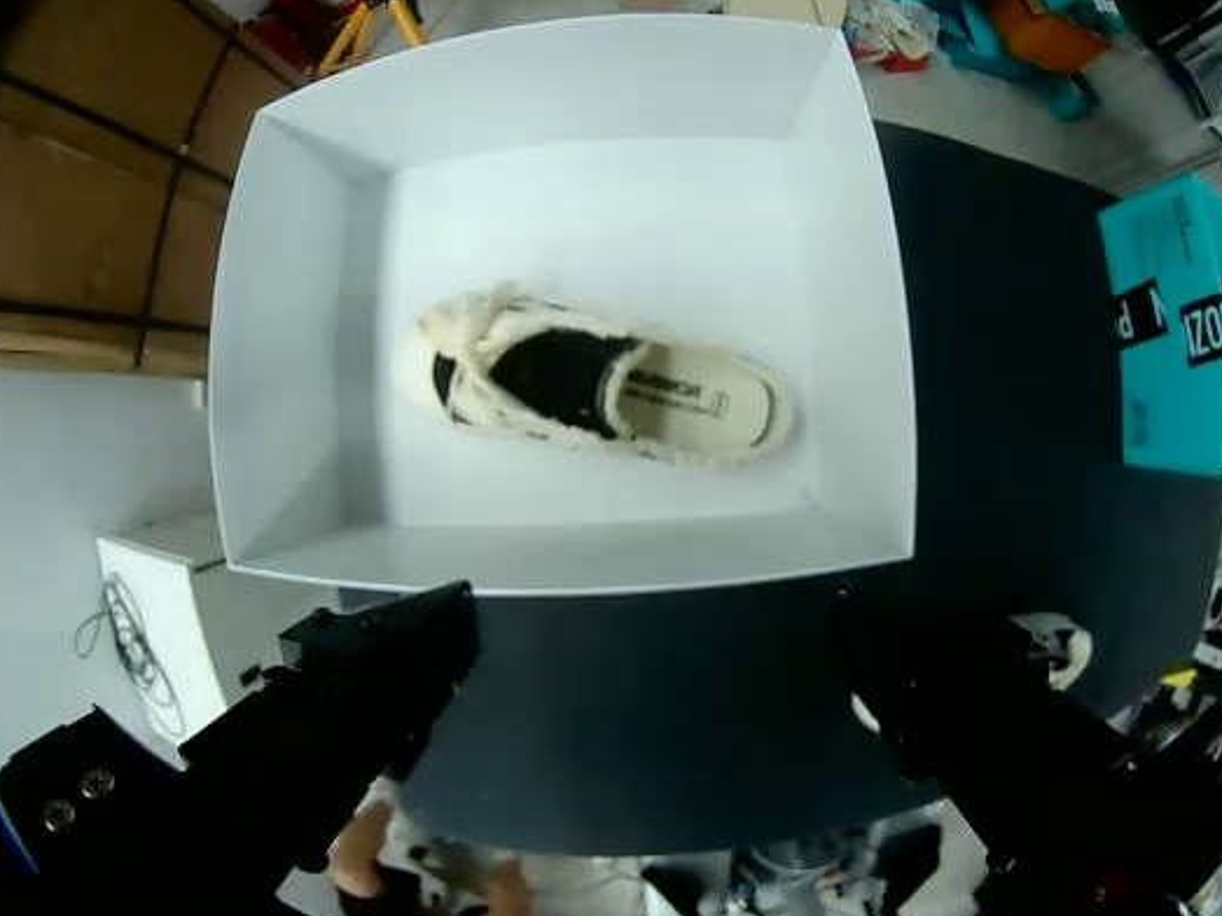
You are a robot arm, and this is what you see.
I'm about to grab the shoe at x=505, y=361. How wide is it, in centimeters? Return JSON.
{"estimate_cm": 7.7}
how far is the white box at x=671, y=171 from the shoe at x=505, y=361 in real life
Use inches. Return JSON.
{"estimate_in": 7.6}
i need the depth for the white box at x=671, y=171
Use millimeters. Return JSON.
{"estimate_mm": 341}
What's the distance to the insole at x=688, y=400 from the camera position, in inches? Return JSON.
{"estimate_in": 12.5}
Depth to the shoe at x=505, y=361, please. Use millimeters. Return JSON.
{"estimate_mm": 282}
